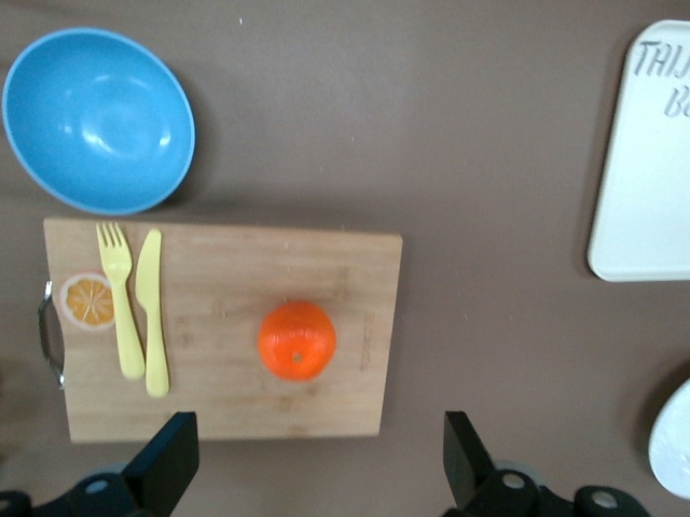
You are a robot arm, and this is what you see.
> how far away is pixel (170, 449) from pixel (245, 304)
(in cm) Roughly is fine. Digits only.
29
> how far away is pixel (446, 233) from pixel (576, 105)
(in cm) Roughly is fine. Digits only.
18
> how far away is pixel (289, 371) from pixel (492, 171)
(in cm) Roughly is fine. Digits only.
28
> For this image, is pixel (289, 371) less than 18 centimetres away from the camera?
no
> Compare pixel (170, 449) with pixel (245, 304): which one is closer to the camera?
pixel (170, 449)
